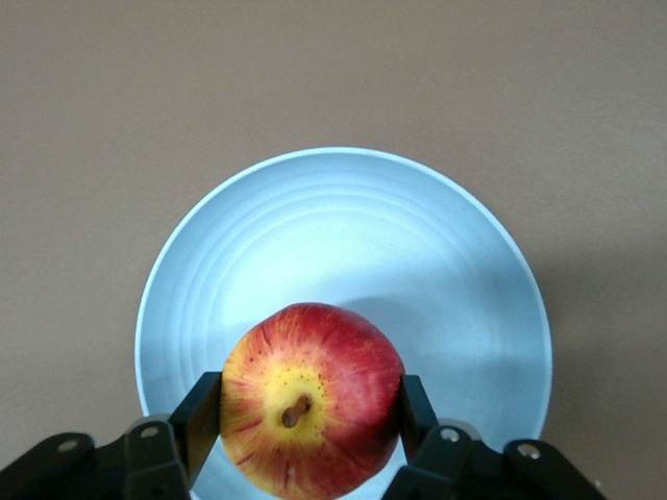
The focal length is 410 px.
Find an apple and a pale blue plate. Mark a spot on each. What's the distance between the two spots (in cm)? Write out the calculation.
Apple: pixel (309, 406), depth ≈ 13.3 cm
Pale blue plate: pixel (365, 231), depth ≈ 21.1 cm
Gap in the image plane ≈ 6.7 cm
Depth gap = 21.1 - 13.3 = 7.8 cm
Distance = sqrt(gap in the image plane^2 + depth gap^2) = sqrt(6.7^2 + 7.8^2) = 10.3 cm
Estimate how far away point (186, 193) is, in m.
0.233
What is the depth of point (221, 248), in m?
0.214
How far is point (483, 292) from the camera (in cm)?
19.9
